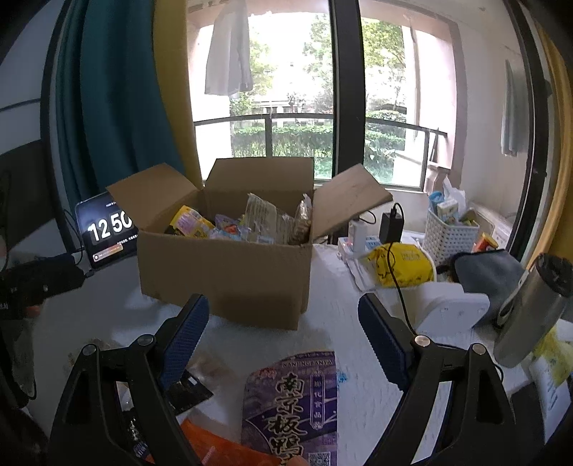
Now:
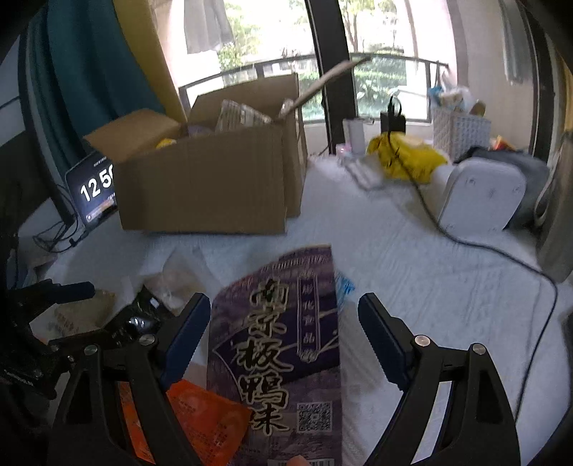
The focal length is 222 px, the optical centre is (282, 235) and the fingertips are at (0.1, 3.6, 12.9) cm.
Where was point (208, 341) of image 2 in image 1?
[242, 412]
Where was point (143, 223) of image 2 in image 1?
[165, 295]
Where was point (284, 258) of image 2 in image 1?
[299, 357]
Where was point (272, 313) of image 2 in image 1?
[293, 398]
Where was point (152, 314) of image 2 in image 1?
[192, 390]
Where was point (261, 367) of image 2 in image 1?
[286, 433]
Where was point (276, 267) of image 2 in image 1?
[294, 365]
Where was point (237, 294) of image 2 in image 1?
[265, 382]
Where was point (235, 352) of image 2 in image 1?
[267, 422]
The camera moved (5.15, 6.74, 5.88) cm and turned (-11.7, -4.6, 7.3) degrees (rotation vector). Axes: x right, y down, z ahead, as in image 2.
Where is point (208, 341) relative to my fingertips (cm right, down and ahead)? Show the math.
Same point in image 1: (242, 412)
Lens distortion: significant, but it mostly cancels in the depth
Without the rotation = (242, 412) rotated by (11.7, 4.6, -7.3) degrees = (281, 349)
Parallax in x = 281 - 208 = 73 px
Pixels from centre = 281 - 282 = -1 px
Depth = (focal length · move right - pixels from centre · move ahead) / parallax = (222 · 5.15 - (-1) · 5.88) / 73 = (1143.3 - (-5.88)) / 73 = 1149.18 / 73 = 15.7 cm
Right of the camera ≈ -6.0 cm
Down from the camera ≈ 8.5 cm
Offset = (right, down, depth) - fingertips = (-6.0, 8.5, 15.7) - (0.1, 3.6, 12.9) = (-6.1, 4.9, 2.8) cm
Between the fingers? no
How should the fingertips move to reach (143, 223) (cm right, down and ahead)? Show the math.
Same point in image 1: (165, 295)
Lens distortion: too large to triangulate
Depth by eye ≈ 26.9 cm
Right of the camera ≈ -19.7 cm
Down from the camera ≈ -1.8 cm
Offset = (right, down, depth) - fingertips = (-19.7, -1.8, 26.9) - (0.1, 3.6, 12.9) = (-19.8, -5.4, 14.0) cm
Between the fingers? no
